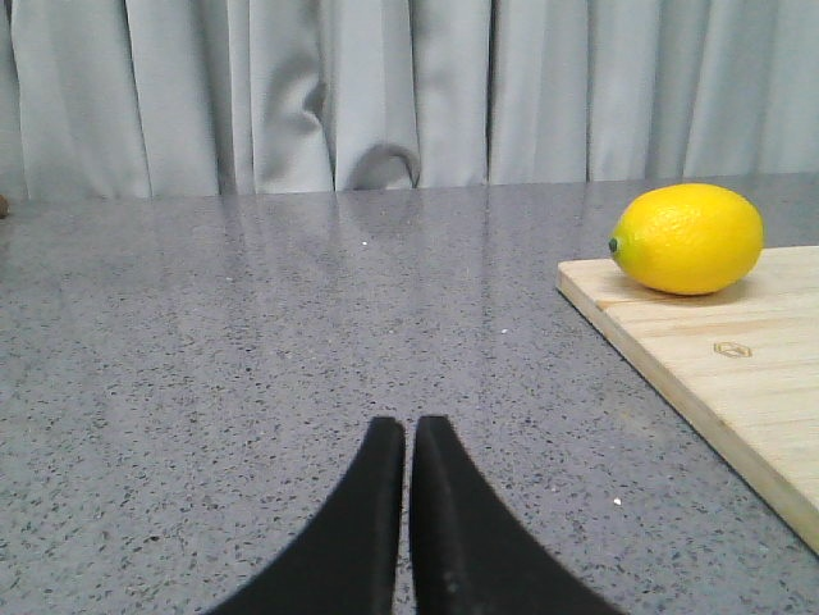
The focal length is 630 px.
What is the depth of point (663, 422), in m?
0.282
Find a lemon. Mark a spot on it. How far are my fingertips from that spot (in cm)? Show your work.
Where the fingertips would meet: at (408, 461), depth ~ 11.6 cm
Lemon: at (686, 237), depth ~ 33.8 cm
Forward = object depth - fingertip depth = 33.8 - 11.6 = 22.2 cm
Right of the fingertips ~ 14.7 cm
Down from the fingertips ~ -5.6 cm
Total distance = sqrt(forward**2 + right**2 + down**2) = sqrt(22.2**2 + 14.7**2 + (-5.6)**2) = 27.2 cm
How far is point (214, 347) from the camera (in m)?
0.357
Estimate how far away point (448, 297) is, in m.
0.419
